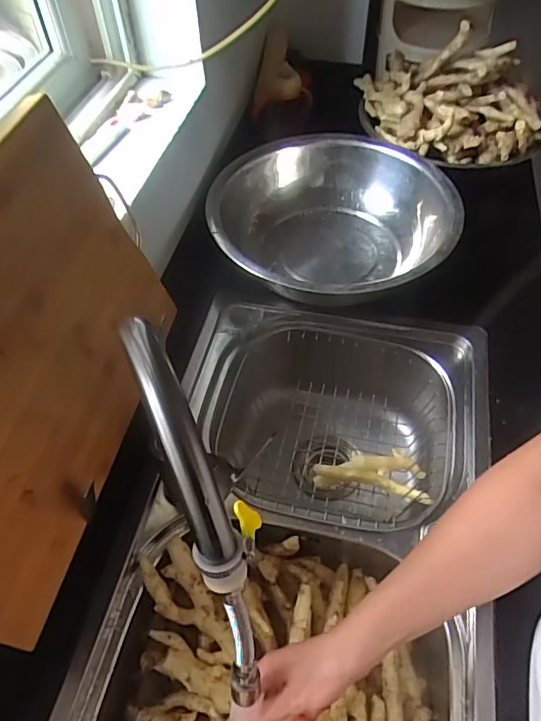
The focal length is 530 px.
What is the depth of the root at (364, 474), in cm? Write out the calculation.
Edges: (311, 478), (430, 497)
Real size ≈ 16.9 cm
Size in pixels = sqrt((430 - 311)^2 + (497 - 478)^2) = 121 px
Distance from the camera = focal length * real size / size in pixels = 530 * 16.9 / 121 = 74.0 cm
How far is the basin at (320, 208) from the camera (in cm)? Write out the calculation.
Edges: (207, 226), (463, 208)
Real size ≈ 41.5 cm
Size in pixels = sqrt((463 - 207)^2 + (226 - 208)^2) = 257 px
Distance from the camera = focal length * real size / size in pixels = 530 * 41.5 / 257 = 85.6 cm
